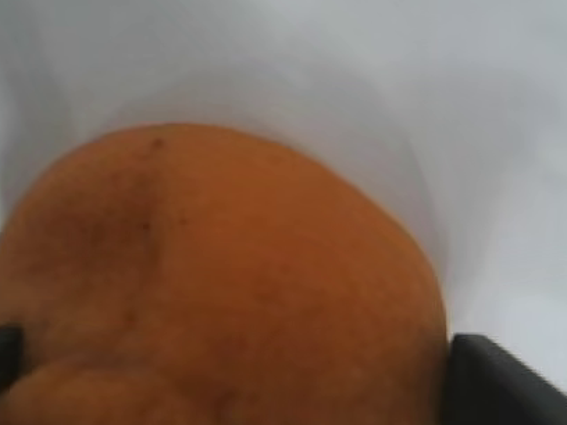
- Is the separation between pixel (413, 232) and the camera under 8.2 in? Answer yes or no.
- yes
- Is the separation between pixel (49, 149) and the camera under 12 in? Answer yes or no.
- yes
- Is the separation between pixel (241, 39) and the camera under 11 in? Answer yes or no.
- yes
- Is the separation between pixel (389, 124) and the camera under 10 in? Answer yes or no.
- yes
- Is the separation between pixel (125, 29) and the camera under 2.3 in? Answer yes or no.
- no
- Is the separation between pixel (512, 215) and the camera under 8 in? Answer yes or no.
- yes
